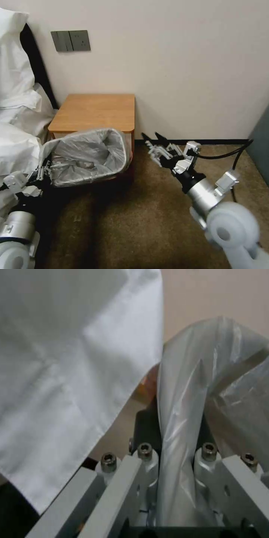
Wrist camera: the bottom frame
Operator: Which of these is closer to the viewer: the point at (233, 397) or the point at (192, 363)?
A) the point at (192, 363)
B) the point at (233, 397)
Robot: A)
Operator: distance camera the point at (235, 354)
A) 11 centimeters
B) 6 centimeters
C) 18 centimeters
D) 31 centimeters
Robot: A)
Operator: The point at (230, 420) is how far from the camera?
A) 14 centimeters
B) 9 centimeters
Robot: A)
Operator: The point at (246, 392) — depth?
A) 25 centimeters
B) 13 centimeters
C) 3 centimeters
D) 7 centimeters
Robot: B)
Operator: So how far away from us is the point at (267, 420) in this picture?
A) 23 centimeters
B) 14 centimeters
Robot: B)
Operator: How far away does the point at (116, 437) sit from the point where this was shot?
A) 35 centimeters
B) 16 centimeters
C) 23 centimeters
Robot: A)
